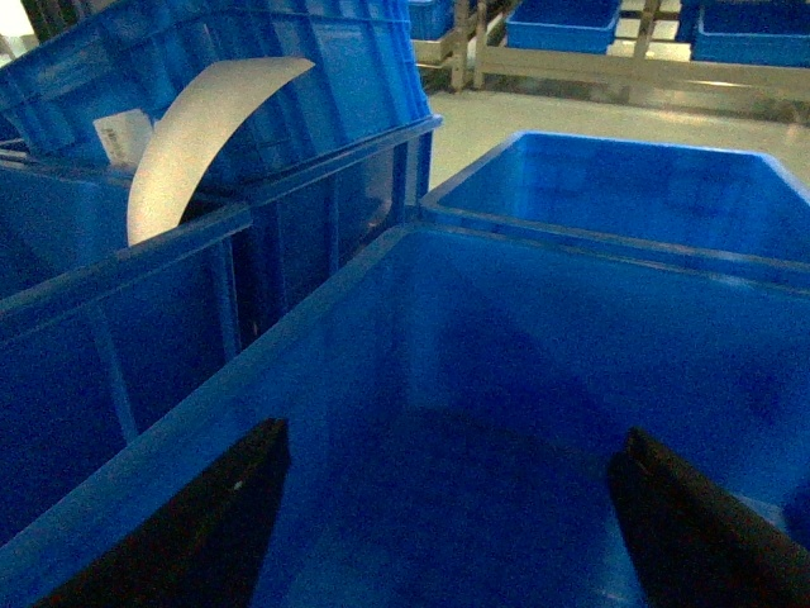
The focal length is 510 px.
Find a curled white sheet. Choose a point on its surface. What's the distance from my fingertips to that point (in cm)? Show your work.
Where the fingertips would meet: pixel (459, 430), depth ≈ 10.0 cm
Curled white sheet: pixel (189, 141), depth ≈ 34.9 cm
Ahead = object depth - fingertip depth = 34.9 - 10.0 = 24.9 cm
Right of the fingertips ≈ -16.5 cm
Down from the fingertips ≈ -14.3 cm
Distance = √(ahead² + right² + down²) = √(24.9² + (-16.5)² + (-14.3)²) = 33.1 cm
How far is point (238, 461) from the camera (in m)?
0.08
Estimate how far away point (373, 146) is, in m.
0.57
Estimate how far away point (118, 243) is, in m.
0.43
